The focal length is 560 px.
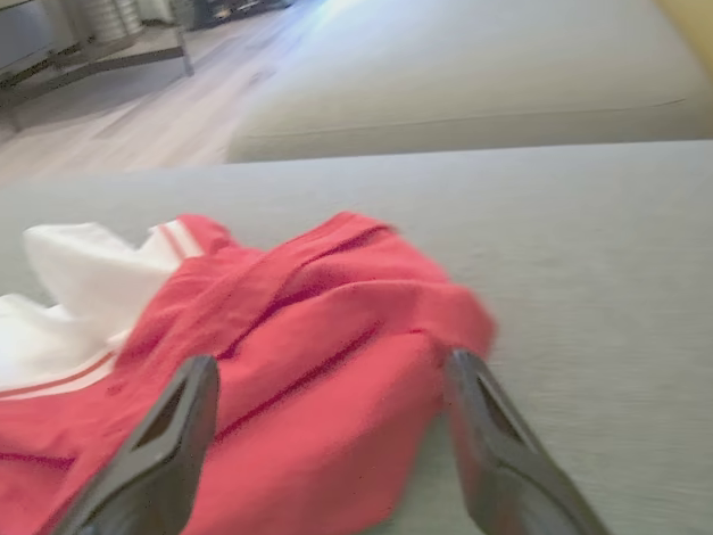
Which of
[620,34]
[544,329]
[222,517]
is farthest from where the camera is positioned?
[620,34]

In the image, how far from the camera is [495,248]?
1.029 ft

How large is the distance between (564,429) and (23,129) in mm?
2488

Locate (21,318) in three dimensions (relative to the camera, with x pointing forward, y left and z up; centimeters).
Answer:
(30.8, 19.3, -2.9)

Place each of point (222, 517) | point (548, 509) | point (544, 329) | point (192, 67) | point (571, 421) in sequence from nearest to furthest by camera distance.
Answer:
point (548, 509), point (222, 517), point (571, 421), point (544, 329), point (192, 67)

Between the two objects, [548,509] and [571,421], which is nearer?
[548,509]

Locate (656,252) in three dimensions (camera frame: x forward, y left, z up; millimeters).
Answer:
(291, -150, 7)

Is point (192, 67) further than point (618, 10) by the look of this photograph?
Yes

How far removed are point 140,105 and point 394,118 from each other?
180.8cm

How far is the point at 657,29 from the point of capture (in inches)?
28.49

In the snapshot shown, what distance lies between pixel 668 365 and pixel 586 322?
3.8cm

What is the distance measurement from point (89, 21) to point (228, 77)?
1414 millimetres

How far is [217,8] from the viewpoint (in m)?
3.257

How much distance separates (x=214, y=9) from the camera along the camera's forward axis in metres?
3.254

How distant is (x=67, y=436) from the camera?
20.7cm

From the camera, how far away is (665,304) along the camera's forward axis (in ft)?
0.849

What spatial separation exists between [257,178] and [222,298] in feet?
0.867

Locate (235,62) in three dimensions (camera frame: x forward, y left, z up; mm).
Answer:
(2455, 519, 871)

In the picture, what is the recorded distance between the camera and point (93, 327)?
26.9 cm

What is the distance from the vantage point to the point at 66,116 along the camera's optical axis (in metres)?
2.233

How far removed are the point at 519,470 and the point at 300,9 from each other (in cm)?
345.7

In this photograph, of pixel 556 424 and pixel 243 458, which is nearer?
pixel 243 458

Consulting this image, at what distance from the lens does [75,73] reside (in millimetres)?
2517
